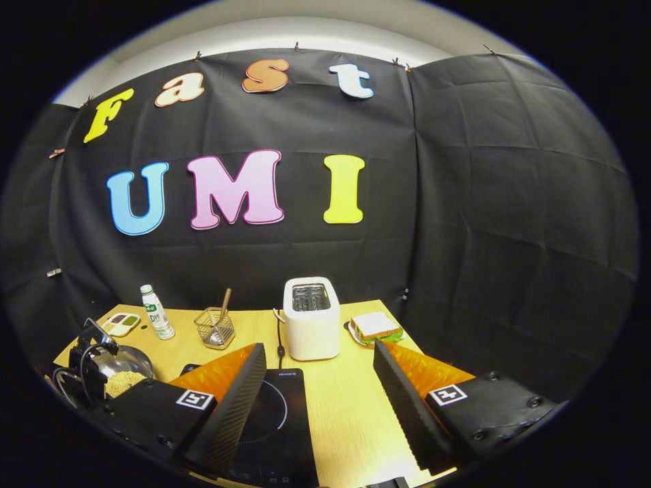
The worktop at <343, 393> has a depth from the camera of 0.349m.
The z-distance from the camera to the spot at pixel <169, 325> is 0.518m.
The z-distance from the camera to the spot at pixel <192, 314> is 0.680m.
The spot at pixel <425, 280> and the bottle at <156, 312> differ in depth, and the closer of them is the bottle at <156, 312>.
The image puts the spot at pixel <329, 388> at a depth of 0.368m.
